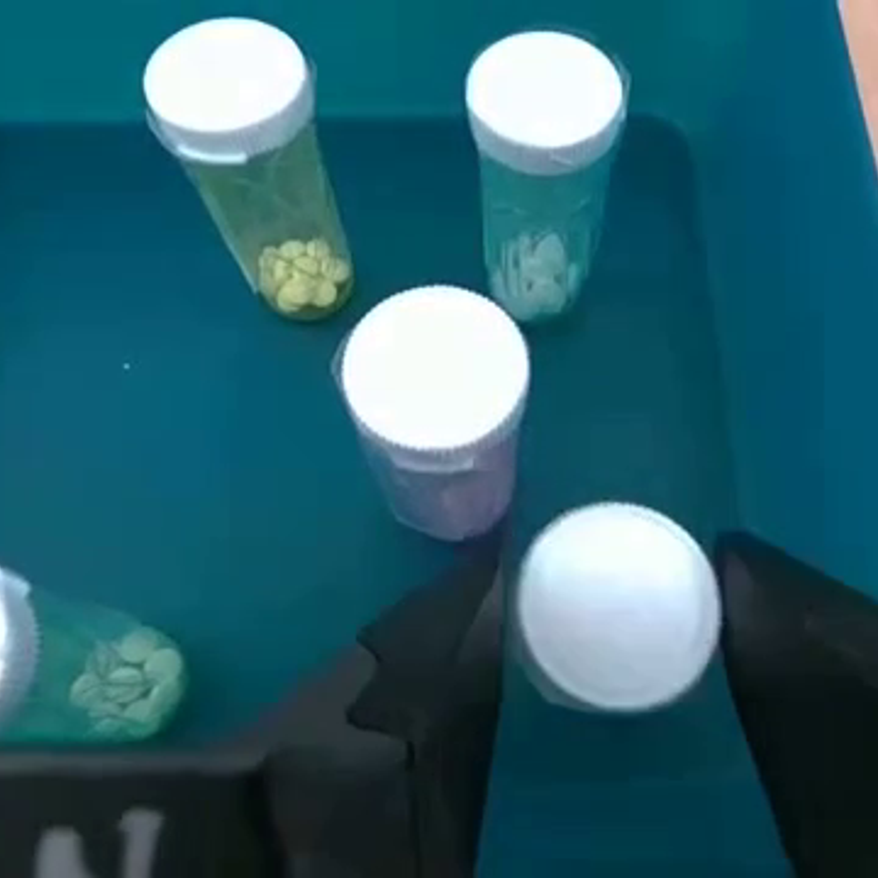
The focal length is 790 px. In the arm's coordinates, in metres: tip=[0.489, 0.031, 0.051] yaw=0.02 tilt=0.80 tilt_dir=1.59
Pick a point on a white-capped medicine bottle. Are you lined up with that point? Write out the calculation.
White-capped medicine bottle: at (620, 606)
Spot straight below the gripper: (623, 571)
Offset right in the image ≈ -0.001 m
Offset up in the image ≈ -0.006 m
Image right, in the arm's axes = (cos(yaw), sin(yaw)) = (cos(0.02), sin(0.02)) = (1.000, 0.020)
Image up, in the arm's axes = (-sin(yaw), cos(yaw)) = (-0.020, 1.000)
Move = offset right × image right + offset up × image up = -0.001 × (1.000, 0.020) + (-0.006) × (-0.020, 1.000) = (-0.001, -0.006) m
Goal = tip + move = (0.489, 0.031) + (-0.001, -0.006) = (0.488, 0.025) m
Length of the move = √((-0.001)² + (-0.006)²) = 0.006 m
Lined up (within 0.02 m)? 0.006 < 0.02, so yes
